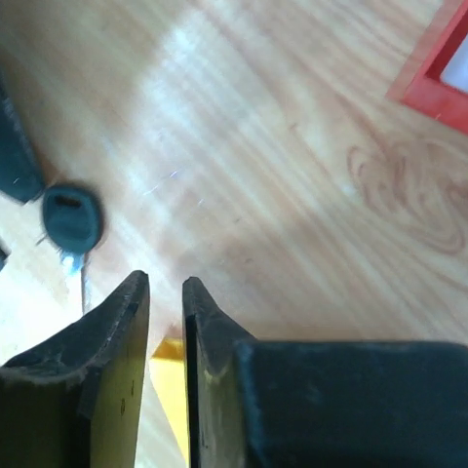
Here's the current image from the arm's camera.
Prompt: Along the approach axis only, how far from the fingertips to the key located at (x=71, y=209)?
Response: 3.2 centimetres

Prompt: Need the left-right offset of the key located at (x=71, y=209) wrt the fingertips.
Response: 3.8 centimetres to the left

